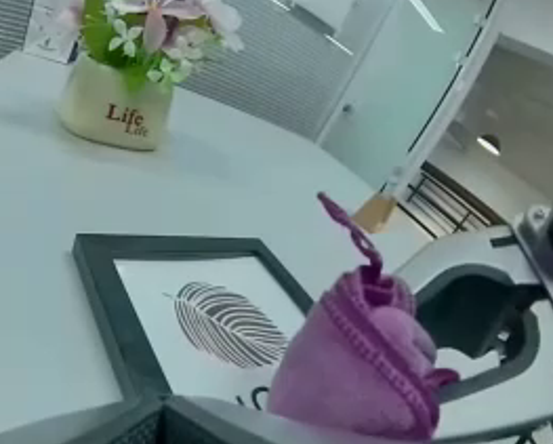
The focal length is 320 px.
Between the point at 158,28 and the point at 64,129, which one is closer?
the point at 158,28

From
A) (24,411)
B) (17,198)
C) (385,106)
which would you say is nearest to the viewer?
(24,411)

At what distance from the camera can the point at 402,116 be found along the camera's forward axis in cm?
206.2

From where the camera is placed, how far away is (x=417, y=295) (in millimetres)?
162

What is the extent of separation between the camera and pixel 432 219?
3.471m

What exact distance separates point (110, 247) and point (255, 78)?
54.75 inches

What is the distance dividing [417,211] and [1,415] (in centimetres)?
387.0

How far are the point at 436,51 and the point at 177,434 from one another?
2.395m

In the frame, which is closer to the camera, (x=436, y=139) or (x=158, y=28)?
(x=158, y=28)

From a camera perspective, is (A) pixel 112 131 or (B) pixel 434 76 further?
(B) pixel 434 76

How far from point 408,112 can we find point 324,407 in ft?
7.433

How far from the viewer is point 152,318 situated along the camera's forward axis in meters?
0.139

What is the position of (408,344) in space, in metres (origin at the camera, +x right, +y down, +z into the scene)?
(0.049, 0.042, 0.112)

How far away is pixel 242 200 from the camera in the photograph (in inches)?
13.62

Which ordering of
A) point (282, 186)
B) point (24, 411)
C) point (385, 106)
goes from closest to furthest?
point (24, 411) → point (282, 186) → point (385, 106)

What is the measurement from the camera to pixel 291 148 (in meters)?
0.807

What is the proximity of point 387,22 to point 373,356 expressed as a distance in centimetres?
188.2

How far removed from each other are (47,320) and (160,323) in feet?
0.177

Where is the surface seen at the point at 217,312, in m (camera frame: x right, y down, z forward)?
(-0.031, 0.051, 0.171)

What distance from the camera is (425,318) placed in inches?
6.67

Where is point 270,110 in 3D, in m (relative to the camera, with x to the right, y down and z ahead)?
(-0.013, -0.529, 1.509)

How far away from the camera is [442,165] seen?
3.681 m

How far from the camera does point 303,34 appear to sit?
1.374 metres
